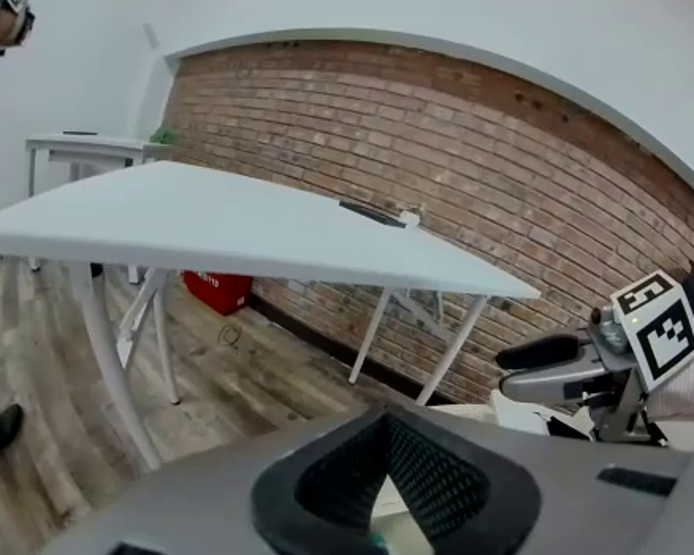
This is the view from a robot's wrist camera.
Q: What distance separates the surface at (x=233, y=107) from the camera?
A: 116 centimetres.
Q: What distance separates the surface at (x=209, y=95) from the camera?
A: 123 centimetres.
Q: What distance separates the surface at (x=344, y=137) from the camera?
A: 94 centimetres.
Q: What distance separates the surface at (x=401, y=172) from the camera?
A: 87 centimetres.
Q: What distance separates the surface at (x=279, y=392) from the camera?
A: 90 centimetres.
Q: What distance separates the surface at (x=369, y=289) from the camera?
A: 104 centimetres.
